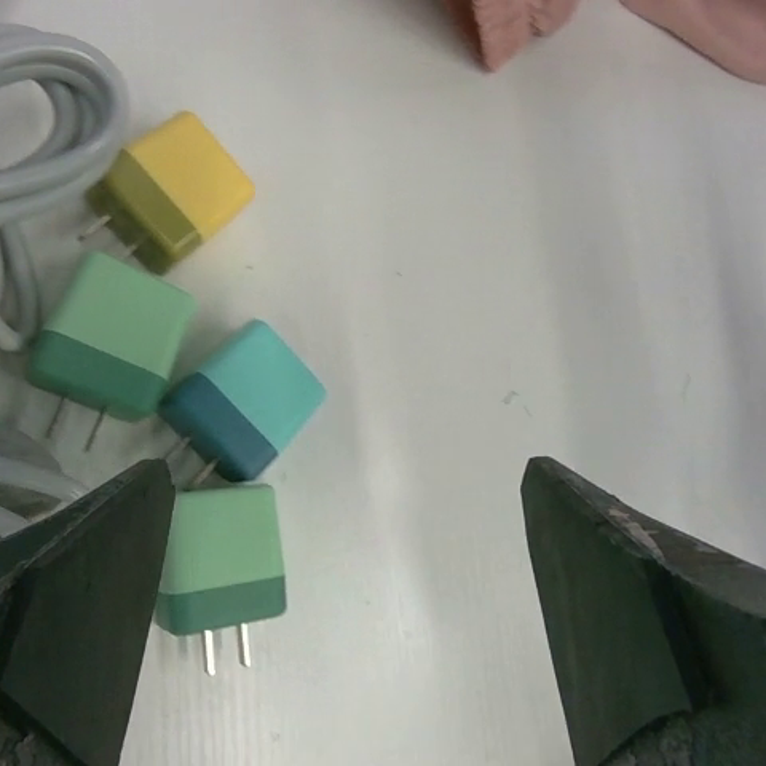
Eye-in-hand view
With sorted(objs, key=lambda o: -o.x), would the yellow plug appear before or after a detection at the image's centre column? Answer: after
If the image is split into two equal columns numbered 0 and 1 from the right, which holds the yellow plug, column 1 or column 0? Answer: column 1
